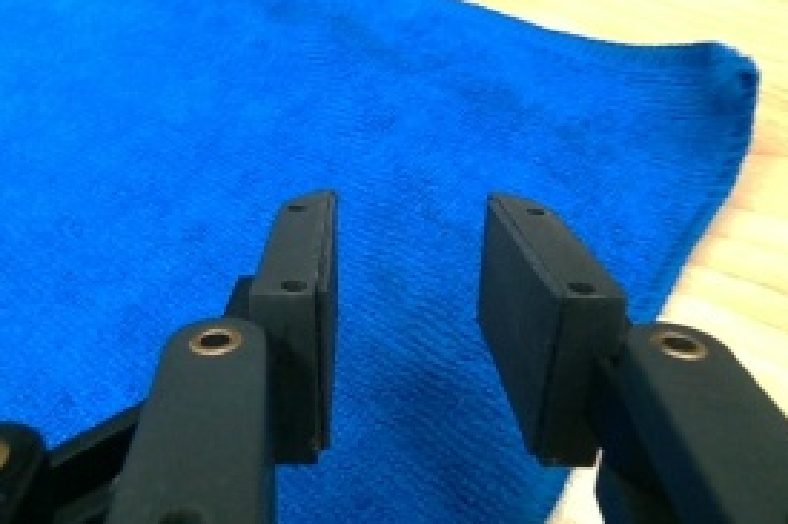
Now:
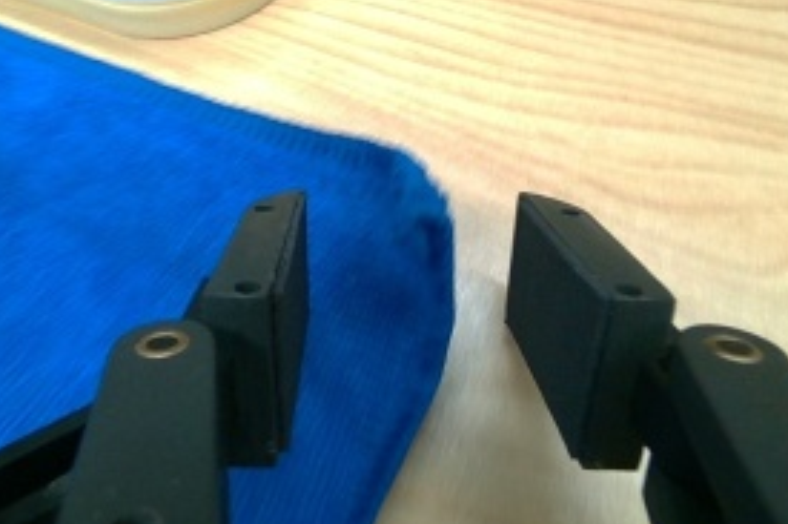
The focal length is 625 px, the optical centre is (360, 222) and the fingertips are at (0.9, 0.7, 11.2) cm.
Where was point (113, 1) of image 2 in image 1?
out of view
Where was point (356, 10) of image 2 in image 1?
out of view
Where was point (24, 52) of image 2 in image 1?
out of view
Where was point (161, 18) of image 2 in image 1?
out of view
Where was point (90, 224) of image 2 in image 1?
[458, 84]
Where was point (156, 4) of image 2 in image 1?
out of view
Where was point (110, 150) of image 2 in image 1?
[467, 46]
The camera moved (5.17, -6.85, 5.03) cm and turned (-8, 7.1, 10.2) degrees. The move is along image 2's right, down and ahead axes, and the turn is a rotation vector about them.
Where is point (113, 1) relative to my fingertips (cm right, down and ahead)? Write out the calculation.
In image 1: out of view, so can't triangulate
Depth by eye ≈ 14.6 cm
Right of the camera = (x − centre x) × depth ÷ focal length = (113 − 360) × 14.6 ÷ 625 = -5.8 cm
Down from the camera = (y − centre y) × depth ÷ focal length = (1 − 222) × 14.6 ÷ 625 = -5.2 cm
Offset = (right, down, depth) − fingertips = (-5.8, -5.2, 14.6) − (0.9, 0.7, 11.2) = (-6.7, -5.9, 3.4) cm
Between the fingers? no
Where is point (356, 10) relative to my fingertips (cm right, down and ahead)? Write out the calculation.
In image 1: out of view, so can't triangulate
Depth by eye ≈ 15.4 cm
Right of the camera = (x − centre x) × depth ÷ focal length = (356 − 360) × 15.4 ÷ 625 = -0.1 cm
Down from the camera = (y − centre y) × depth ÷ focal length = (10 − 222) × 15.4 ÷ 625 = -5.2 cm
Offset = (right, down, depth) − fingertips = (-0.1, -5.2, 15.4) − (0.9, 0.7, 11.2) = (-1.0, -5.9, 4.2) cm
Between the fingers? no
